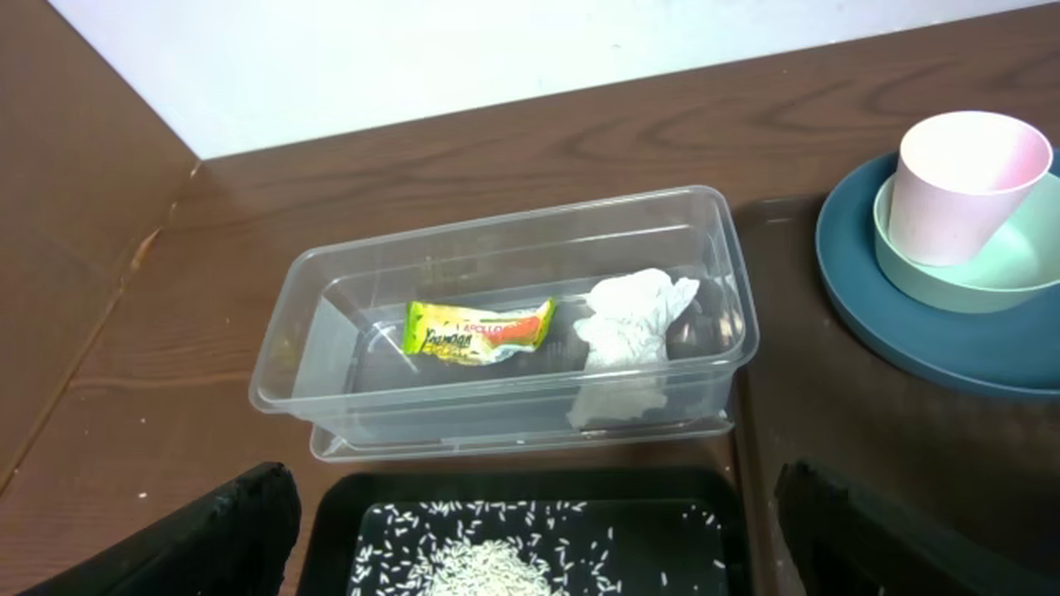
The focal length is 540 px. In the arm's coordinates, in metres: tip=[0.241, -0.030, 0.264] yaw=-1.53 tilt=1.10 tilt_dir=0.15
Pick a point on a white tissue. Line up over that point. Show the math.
White tissue: pixel (638, 300)
Where the gripper would land: below the picture
Offset right in the picture ≈ 0.028 m
Offset up in the picture ≈ 0.204 m
Picture right, in the arm's axes = (cos(yaw), sin(yaw)) = (cos(-1.53), sin(-1.53)) = (0.041, -0.999)
Picture up, in the arm's axes = (-sin(yaw), cos(yaw)) = (0.999, 0.041)
Move = offset right · picture right + offset up · picture up = 0.028 · (0.041, -0.999) + 0.204 · (0.999, 0.041) = (0.205, -0.020) m
New position = tip + move = (0.241, -0.030) + (0.205, -0.020) = (0.446, -0.050) m
Distance to move = √(0.205² + (-0.020)²) = 0.206 m
Lined up to begin with (within 0.02 m)? 0.206 ≥ 0.02, so no
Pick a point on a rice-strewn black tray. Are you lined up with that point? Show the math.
Rice-strewn black tray: pixel (660, 515)
Where the gripper would land: below the picture
Offset right in the picture ≈ 0.025 m
Offset up in the picture ≈ 0.061 m
Picture right, in the arm's axes = (cos(yaw), sin(yaw)) = (cos(-1.53), sin(-1.53)) = (0.041, -0.999)
Picture up, in the arm's axes = (-sin(yaw), cos(yaw)) = (0.999, 0.041)
Move = offset right · picture right + offset up · picture up = 0.025 · (0.041, -0.999) + 0.061 · (0.999, 0.041) = (0.062, -0.022) m
New position = tip + move = (0.241, -0.030) + (0.062, -0.022) = (0.303, -0.052) m
Distance to move = √(0.062² + (-0.022)²) = 0.066 m
Lined up (within 0.02 m)? 0.066 ≥ 0.02, so no
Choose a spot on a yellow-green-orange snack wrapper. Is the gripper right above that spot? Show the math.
Yellow-green-orange snack wrapper: pixel (469, 336)
Where the gripper would land: below the picture
Offset right in the picture ≈ -0.105 m
Offset up in the picture ≈ 0.198 m
Picture right, in the arm's axes = (cos(yaw), sin(yaw)) = (cos(-1.53), sin(-1.53)) = (0.041, -0.999)
Picture up, in the arm's axes = (-sin(yaw), cos(yaw)) = (0.999, 0.041)
Move = offset right · picture right + offset up · picture up = -0.105 · (0.041, -0.999) + 0.198 · (0.999, 0.041) = (0.193, 0.113) m
New position = tip + move = (0.241, -0.030) + (0.193, 0.113) = (0.434, 0.083) m
Distance to move = √(0.193² + 0.113²) = 0.224 m
Lined up (within 0.02 m)? 0.224 ≥ 0.02, so no
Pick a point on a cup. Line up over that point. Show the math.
Cup: pixel (973, 154)
Where the gripper would land: below the picture
Offset right in the picture ≈ 0.246 m
Offset up in the picture ≈ 0.245 m
Picture right, in the arm's axes = (cos(yaw), sin(yaw)) = (cos(-1.53), sin(-1.53)) = (0.041, -0.999)
Picture up, in the arm's axes = (-sin(yaw), cos(yaw)) = (0.999, 0.041)
Move = offset right · picture right + offset up · picture up = 0.246 · (0.041, -0.999) + 0.245 · (0.999, 0.041) = (0.255, -0.236) m
New position = tip + move = (0.241, -0.030) + (0.255, -0.236) = (0.496, -0.266) m
Distance to move = √(0.255² + (-0.236)²) = 0.347 m
Lined up to begin with (within 0.02 m)? 0.347 ≥ 0.02, so no
